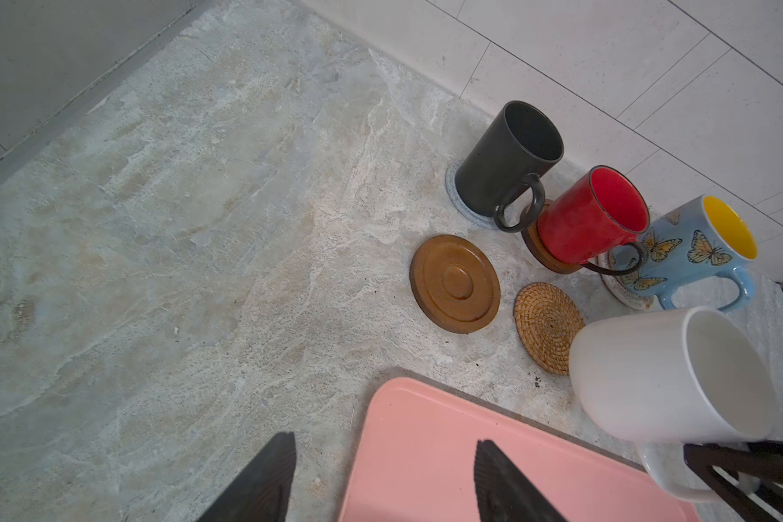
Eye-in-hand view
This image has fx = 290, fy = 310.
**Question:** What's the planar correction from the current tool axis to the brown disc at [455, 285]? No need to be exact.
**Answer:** The sideways and vertical offset from the gripper's axis to the brown disc at [455, 285] is 8cm to the right and 7cm down.

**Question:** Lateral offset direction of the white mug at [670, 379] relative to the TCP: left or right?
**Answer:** That's right.

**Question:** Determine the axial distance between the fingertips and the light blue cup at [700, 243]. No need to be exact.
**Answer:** Something like 25cm.

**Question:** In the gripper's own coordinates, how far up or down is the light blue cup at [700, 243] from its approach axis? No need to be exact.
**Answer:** Move 3cm down.

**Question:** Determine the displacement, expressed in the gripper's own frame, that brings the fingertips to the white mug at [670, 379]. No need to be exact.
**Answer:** The fingertips will meet the white mug at [670, 379] after a gripper-frame move of 19cm to the right, 6cm down and 8cm forward.

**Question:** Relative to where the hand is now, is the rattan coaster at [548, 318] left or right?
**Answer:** Right, I think.

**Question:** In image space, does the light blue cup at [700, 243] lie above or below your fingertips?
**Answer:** In the picture, the light blue cup at [700, 243] is above the fingertips.

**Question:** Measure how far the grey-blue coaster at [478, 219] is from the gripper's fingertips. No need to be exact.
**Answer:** The gap is 34cm.

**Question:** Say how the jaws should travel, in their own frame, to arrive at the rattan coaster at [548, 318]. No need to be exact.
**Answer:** It's 21cm to the right, 12cm down and 24cm forward.

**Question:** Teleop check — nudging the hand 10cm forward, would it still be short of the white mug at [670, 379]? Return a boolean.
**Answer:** False

